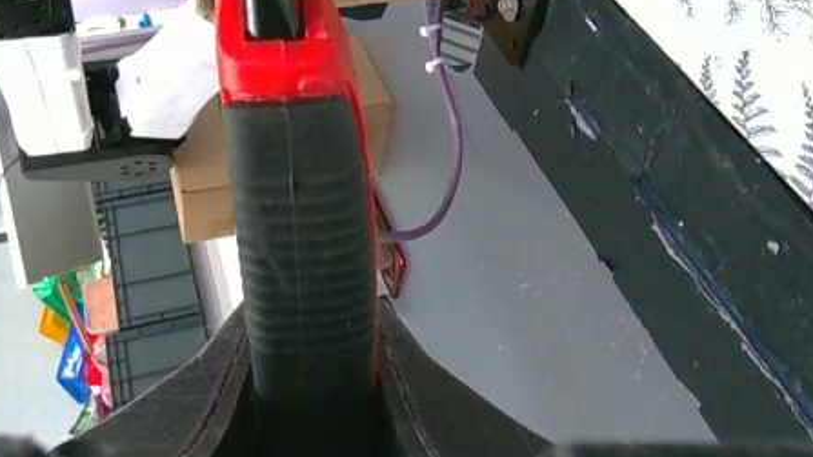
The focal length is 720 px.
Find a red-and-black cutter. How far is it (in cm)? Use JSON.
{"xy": [297, 152], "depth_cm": 7.9}
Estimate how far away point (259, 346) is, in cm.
8.8
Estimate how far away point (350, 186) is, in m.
0.08
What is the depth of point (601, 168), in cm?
38.5
